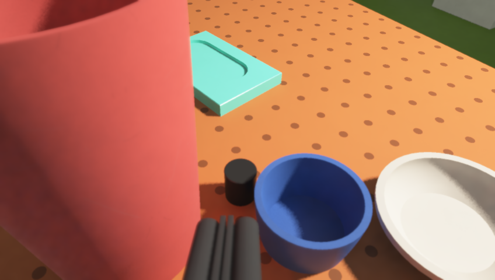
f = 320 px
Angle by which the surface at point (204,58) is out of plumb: 90°
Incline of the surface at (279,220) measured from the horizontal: 0°
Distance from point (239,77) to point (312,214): 146 mm
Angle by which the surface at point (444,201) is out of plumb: 90°
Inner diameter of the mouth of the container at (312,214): 53 mm
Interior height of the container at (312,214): 32 mm
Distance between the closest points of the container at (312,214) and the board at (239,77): 88 mm
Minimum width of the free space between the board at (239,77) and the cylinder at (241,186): 69 mm
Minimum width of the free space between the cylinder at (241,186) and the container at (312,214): 6 mm
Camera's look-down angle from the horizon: 44°
